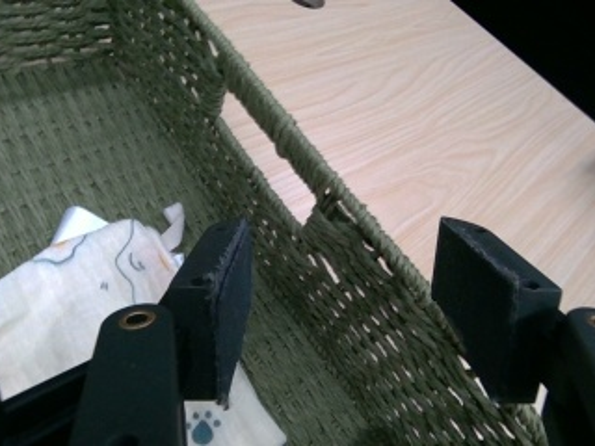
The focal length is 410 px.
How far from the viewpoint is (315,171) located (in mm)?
167

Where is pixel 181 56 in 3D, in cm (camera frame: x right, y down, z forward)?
(-6.5, -9.3, 22.6)

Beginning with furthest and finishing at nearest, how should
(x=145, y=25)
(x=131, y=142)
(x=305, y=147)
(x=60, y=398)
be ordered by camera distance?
1. (x=131, y=142)
2. (x=145, y=25)
3. (x=305, y=147)
4. (x=60, y=398)

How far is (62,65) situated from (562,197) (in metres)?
0.468

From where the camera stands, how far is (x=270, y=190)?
0.211 meters

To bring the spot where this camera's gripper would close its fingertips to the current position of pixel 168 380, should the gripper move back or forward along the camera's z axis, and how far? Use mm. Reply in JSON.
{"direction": "back", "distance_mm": 59}

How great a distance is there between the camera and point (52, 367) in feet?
0.616

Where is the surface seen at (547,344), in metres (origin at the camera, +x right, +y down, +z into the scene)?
(0.045, 0.022, 0.071)

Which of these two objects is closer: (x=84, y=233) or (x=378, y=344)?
(x=378, y=344)

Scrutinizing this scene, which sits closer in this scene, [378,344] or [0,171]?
[378,344]

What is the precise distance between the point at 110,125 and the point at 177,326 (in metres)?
0.257

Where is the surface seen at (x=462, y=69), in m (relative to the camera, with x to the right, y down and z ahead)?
(0.203, -0.189, 0.490)

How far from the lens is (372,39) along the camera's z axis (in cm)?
46.9

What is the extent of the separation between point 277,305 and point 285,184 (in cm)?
10.0

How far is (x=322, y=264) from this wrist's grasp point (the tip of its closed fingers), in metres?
0.085

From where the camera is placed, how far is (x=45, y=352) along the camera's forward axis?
19.0 centimetres

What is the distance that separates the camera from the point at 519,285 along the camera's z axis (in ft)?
0.233

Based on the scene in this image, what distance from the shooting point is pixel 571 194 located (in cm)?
41.4

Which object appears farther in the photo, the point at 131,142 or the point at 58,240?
the point at 131,142

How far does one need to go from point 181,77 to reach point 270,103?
9.1 cm

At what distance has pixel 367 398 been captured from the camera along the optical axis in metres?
0.217

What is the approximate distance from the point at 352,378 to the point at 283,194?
5.60 inches

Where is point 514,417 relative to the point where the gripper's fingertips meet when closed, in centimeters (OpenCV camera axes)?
(5.5, 5.3, 1.0)

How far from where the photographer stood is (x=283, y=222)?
0.687ft

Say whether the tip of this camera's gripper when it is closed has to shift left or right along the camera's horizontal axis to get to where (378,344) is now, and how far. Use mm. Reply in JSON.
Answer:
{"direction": "right", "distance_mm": 25}

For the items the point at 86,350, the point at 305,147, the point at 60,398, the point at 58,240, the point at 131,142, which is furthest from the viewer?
the point at 131,142

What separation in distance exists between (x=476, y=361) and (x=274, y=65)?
0.359 metres
